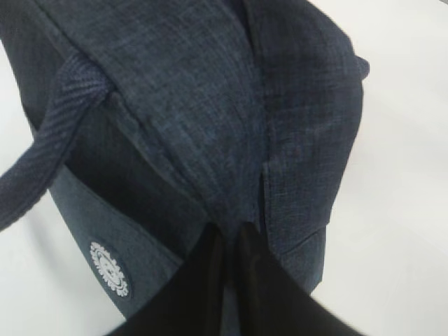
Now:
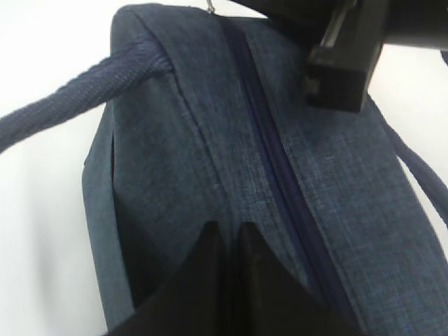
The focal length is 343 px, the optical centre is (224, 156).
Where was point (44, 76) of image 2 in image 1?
out of view
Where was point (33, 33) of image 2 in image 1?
out of view
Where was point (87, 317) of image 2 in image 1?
[76, 289]
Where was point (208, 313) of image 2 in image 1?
on the gripper
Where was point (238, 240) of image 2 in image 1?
on the gripper
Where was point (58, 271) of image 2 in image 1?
[40, 260]
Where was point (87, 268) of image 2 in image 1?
[67, 249]
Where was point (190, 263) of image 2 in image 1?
on the gripper
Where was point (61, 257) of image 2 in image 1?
[40, 248]
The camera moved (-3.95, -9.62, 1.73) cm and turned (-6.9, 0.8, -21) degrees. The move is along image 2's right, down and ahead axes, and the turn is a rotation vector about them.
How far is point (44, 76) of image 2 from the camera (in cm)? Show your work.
Match in image 1: out of view, so can't triangulate
Depth ≈ 33.0 cm
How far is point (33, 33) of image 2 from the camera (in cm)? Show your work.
Match in image 1: out of view, so can't triangulate
Depth ≈ 34.7 cm
